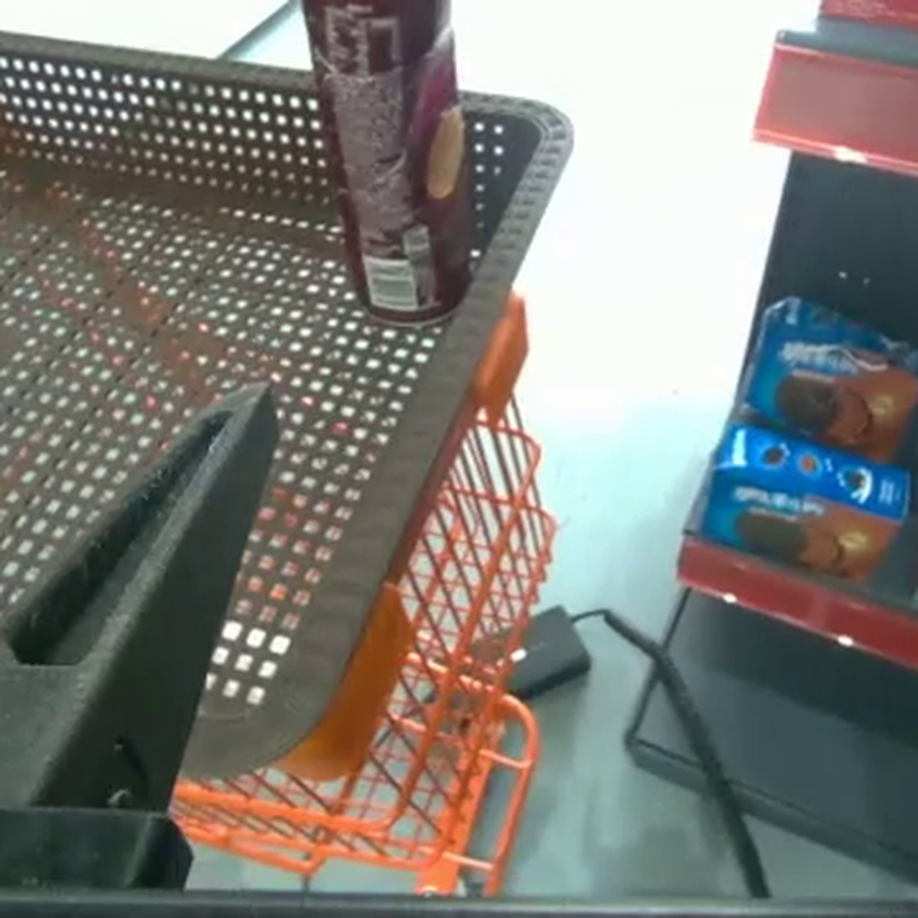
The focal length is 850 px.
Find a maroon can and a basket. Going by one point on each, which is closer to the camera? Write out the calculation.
Maroon can: pixel (383, 39), depth ≈ 28.8 cm
Basket: pixel (31, 246), depth ≈ 47.8 cm
Comparison: 28.8 < 47.8
Answer: maroon can
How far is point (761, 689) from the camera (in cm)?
98.8
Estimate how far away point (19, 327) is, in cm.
43.9
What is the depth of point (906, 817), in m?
0.906
